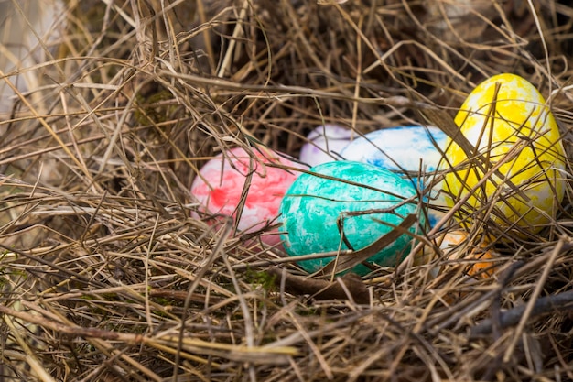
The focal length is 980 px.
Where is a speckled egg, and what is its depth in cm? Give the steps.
Pixel: (509, 151)
Endpoints: (502, 74), (520, 234)
Size in pixels = sqrt((520 - 502)^2 + (234 - 74)^2) = 161 px
Actual size ≈ 5.7 cm
Depth = focal length * actual size / size in pixels = 980 * 5.7 / 161 = 34.7 cm
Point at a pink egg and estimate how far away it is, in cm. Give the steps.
Pixel: (232, 182)
Endpoints: (194, 180), (284, 194)
Size in pixels = sqrt((284 - 194)^2 + (194 - 180)^2) = 91 px
Actual size ≈ 3.6 cm
Depth = focal length * actual size / size in pixels = 980 * 3.6 / 91 = 38.8 cm
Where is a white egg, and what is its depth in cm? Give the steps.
Pixel: (325, 144)
Endpoints: (300, 160), (349, 129)
Size in pixels = sqrt((349 - 300)^2 + (160 - 129)^2) = 58 px
Actual size ≈ 2.5 cm
Depth = focal length * actual size / size in pixels = 980 * 2.5 / 58 = 42.2 cm
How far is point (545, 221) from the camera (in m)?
0.353
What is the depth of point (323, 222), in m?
0.346
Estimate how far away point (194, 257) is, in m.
0.343
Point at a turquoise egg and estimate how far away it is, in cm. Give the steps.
Pixel: (340, 199)
Endpoints: (281, 219), (416, 208)
Size in pixels = sqrt((416 - 281)^2 + (219 - 208)^2) = 135 px
Actual size ≈ 4.8 cm
Depth = focal length * actual size / size in pixels = 980 * 4.8 / 135 = 34.8 cm
